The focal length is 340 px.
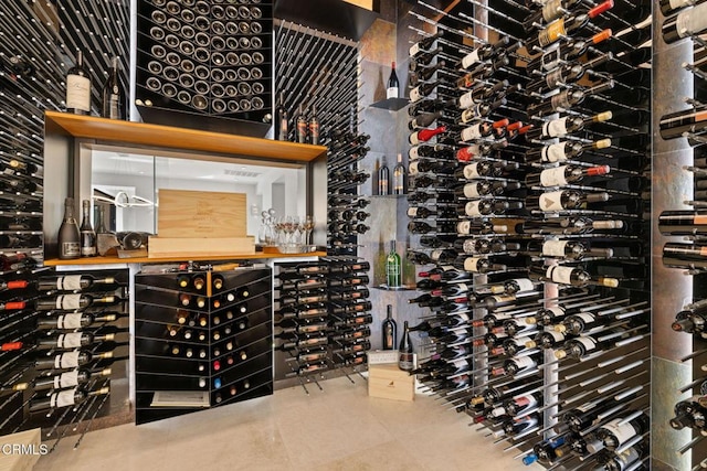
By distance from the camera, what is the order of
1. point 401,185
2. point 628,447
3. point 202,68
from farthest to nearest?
point 401,185
point 202,68
point 628,447

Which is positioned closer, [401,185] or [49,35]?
[49,35]

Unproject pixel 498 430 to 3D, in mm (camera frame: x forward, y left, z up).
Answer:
(1866, -805, -1083)

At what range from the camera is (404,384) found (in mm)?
2205

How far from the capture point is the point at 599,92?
136cm

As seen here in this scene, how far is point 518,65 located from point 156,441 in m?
2.79

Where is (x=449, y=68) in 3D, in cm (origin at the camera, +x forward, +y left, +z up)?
(215, -61, 106)

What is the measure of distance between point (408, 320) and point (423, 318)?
480mm

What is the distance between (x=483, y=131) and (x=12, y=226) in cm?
234

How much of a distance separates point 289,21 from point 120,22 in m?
1.07

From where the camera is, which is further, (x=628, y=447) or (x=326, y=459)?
(x=326, y=459)

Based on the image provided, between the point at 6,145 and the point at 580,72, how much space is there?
2.56 meters

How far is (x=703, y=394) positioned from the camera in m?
1.08

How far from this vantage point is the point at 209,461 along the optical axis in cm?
160

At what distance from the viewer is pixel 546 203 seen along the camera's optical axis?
4.71 ft

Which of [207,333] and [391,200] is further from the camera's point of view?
[391,200]

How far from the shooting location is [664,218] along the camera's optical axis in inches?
44.2

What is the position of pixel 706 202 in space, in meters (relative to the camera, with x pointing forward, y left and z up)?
(1.03, -1.08, 0.10)

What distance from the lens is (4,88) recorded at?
1.59 metres

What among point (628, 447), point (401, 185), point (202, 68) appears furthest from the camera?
point (401, 185)

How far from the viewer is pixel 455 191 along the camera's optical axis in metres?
2.06

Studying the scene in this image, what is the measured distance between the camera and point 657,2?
4.23 feet

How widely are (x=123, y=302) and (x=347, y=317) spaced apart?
1.38 m
